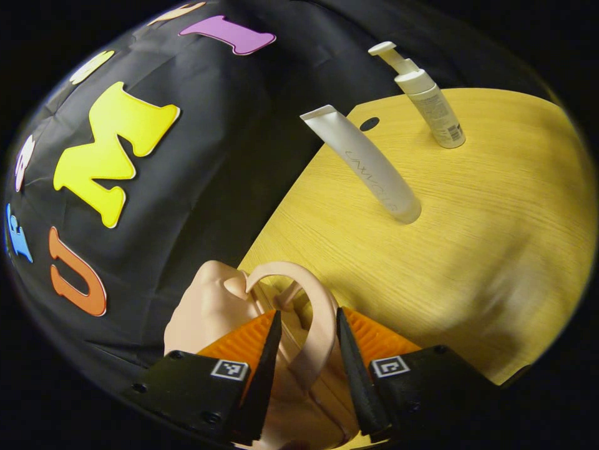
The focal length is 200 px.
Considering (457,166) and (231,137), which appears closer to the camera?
(457,166)

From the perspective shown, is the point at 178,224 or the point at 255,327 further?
the point at 178,224

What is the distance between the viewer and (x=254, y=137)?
412 millimetres

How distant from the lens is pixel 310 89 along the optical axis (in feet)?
1.37

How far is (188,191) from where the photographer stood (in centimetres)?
39.0

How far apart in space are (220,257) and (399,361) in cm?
46.4

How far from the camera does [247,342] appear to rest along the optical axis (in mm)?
87

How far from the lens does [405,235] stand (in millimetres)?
216

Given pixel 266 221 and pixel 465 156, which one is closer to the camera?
pixel 465 156

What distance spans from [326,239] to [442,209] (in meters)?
0.18

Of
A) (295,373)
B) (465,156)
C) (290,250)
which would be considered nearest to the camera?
(295,373)

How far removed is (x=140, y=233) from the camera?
0.36m

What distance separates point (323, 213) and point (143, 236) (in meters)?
0.42

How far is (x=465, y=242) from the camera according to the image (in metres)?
0.15

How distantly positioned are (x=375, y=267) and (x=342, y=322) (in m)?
0.13

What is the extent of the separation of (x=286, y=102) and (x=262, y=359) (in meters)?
0.54

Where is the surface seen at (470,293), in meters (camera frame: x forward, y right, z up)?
(0.123, 0.160, -0.074)

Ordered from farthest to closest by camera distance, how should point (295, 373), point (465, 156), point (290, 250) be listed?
point (290, 250)
point (465, 156)
point (295, 373)

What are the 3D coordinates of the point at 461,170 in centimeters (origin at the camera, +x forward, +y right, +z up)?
(18.5, 21.0, 8.3)

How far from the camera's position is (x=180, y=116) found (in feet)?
1.07

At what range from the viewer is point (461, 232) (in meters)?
0.16

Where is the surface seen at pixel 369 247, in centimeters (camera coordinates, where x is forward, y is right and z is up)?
(24.6, 9.1, -3.4)

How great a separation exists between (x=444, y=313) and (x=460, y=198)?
148 mm
